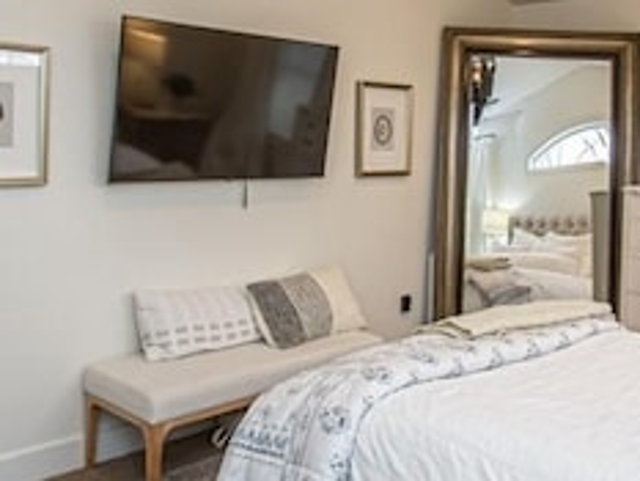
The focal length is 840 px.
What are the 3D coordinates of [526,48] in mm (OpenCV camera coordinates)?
(1206, -1123, 4734)

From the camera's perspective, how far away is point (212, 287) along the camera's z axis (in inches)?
156

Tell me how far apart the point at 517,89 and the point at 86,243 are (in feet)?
8.46

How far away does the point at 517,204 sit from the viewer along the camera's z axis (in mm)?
4793

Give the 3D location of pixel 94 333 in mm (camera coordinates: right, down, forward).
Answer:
(-909, 366, 3637)

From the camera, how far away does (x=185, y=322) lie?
12.2 ft

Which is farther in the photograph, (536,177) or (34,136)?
(536,177)

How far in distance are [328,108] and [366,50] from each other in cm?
50

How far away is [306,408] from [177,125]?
5.56ft

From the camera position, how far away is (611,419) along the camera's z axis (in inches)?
83.4

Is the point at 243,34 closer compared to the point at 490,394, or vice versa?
the point at 490,394

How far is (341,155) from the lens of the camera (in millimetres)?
4464

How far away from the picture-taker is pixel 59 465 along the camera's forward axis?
3602 mm

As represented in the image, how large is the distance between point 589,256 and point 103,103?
2.76 m

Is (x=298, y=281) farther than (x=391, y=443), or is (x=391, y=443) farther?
(x=298, y=281)

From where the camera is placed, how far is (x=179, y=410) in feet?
10.8

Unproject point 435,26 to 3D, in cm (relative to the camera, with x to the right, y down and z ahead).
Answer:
(68, -126, 480)

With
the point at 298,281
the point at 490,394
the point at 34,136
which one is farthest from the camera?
the point at 298,281

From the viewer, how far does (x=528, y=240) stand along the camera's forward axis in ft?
15.7

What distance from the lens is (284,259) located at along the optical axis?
4258 millimetres

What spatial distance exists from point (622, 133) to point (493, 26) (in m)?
1.11

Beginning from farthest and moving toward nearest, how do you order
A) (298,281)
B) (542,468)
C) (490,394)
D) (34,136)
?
1. (298,281)
2. (34,136)
3. (490,394)
4. (542,468)

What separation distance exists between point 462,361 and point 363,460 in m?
0.48
